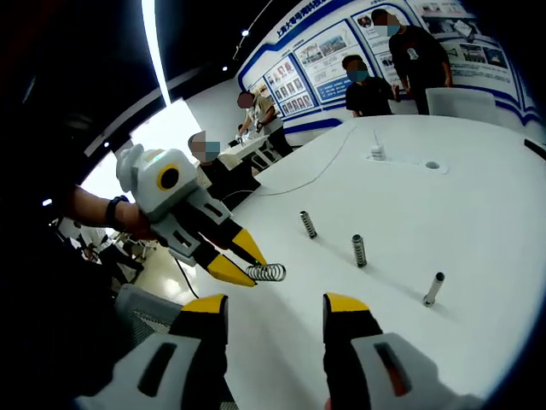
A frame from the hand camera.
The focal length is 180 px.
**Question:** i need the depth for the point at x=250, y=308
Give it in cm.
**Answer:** Approximately 26.1 centimeters

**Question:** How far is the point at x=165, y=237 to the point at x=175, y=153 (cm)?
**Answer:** Approximately 8.8 centimeters

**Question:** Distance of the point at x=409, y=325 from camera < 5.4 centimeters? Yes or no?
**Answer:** No

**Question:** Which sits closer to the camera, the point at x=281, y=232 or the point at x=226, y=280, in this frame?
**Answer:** The point at x=226, y=280

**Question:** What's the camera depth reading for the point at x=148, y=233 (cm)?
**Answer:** Approximately 19.5 centimeters

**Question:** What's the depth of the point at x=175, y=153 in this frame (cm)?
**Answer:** Approximately 15.2 centimeters

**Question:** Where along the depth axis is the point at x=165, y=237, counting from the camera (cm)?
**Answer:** Approximately 16.4 centimeters

